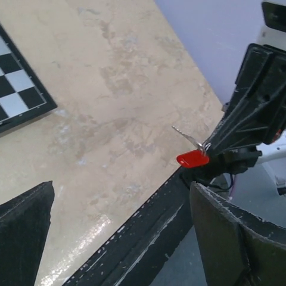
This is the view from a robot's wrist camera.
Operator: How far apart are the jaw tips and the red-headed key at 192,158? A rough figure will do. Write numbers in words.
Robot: Fifteen centimetres
